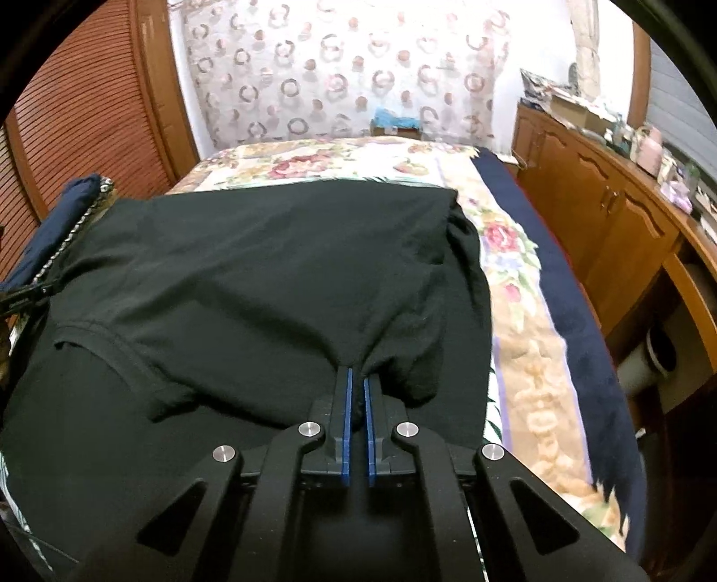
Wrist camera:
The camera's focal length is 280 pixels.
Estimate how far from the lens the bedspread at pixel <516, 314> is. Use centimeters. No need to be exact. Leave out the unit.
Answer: 49
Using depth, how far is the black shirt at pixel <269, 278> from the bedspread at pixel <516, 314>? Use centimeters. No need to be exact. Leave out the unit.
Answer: 48
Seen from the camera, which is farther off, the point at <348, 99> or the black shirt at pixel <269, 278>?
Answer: point at <348, 99>
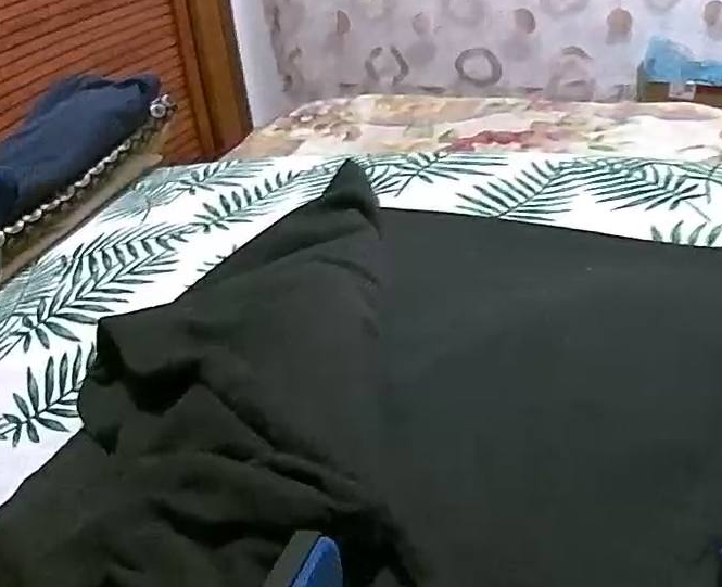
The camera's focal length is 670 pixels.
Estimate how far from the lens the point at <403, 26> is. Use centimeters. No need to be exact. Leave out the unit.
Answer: 216
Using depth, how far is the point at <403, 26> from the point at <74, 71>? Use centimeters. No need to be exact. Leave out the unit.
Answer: 130
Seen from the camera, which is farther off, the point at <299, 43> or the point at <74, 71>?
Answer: point at <299, 43>
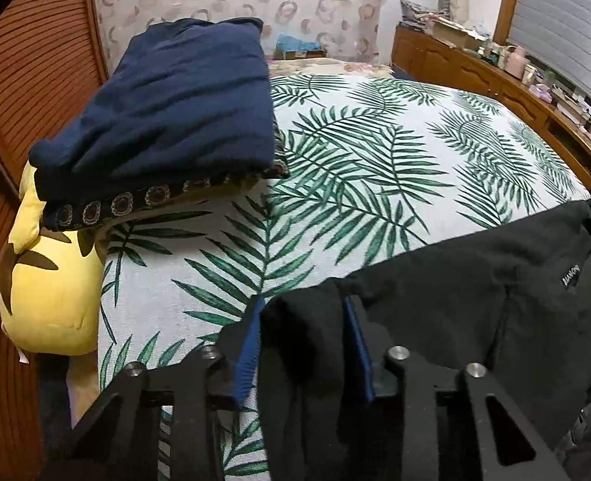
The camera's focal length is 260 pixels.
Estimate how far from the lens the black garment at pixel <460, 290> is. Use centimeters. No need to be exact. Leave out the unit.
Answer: 12
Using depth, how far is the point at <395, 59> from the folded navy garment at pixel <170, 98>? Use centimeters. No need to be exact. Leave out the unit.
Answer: 236
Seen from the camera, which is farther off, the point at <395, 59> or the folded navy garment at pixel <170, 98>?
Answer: point at <395, 59>
